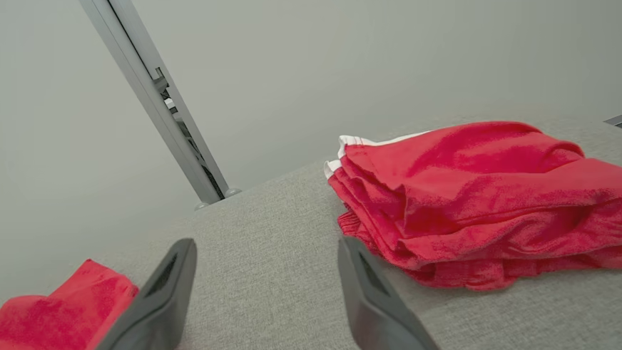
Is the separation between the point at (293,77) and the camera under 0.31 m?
No.
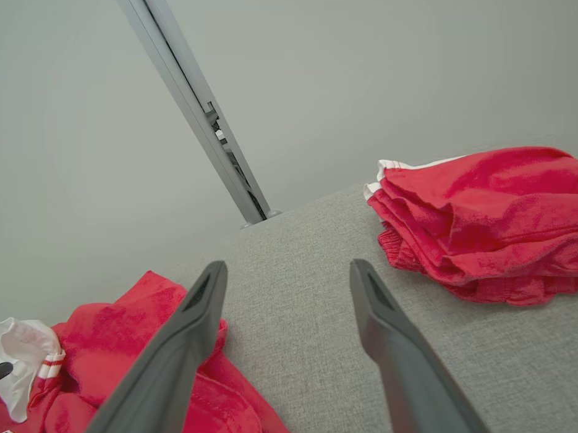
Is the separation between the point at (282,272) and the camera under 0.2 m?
No.
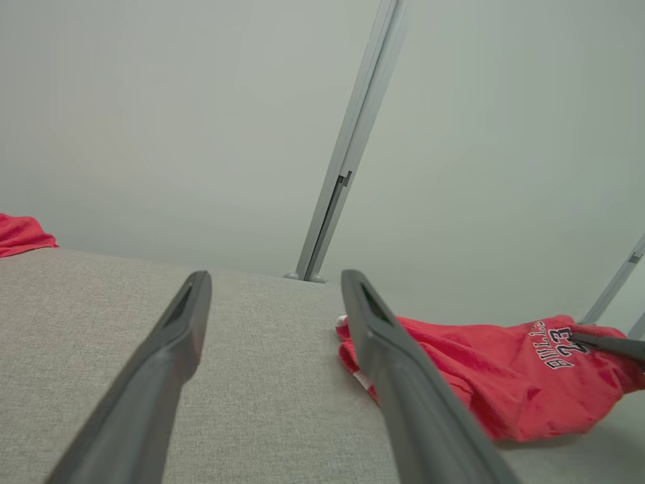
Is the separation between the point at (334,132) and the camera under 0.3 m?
No.
